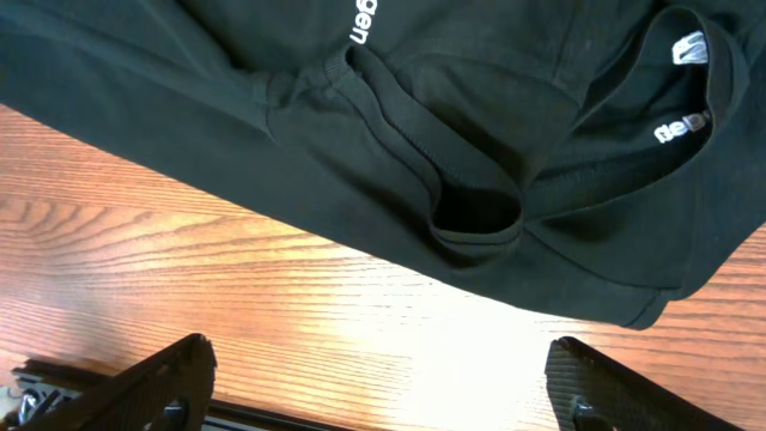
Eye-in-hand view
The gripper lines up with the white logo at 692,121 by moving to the right.
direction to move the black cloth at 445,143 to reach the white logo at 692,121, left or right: right
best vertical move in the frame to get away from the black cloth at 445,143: down
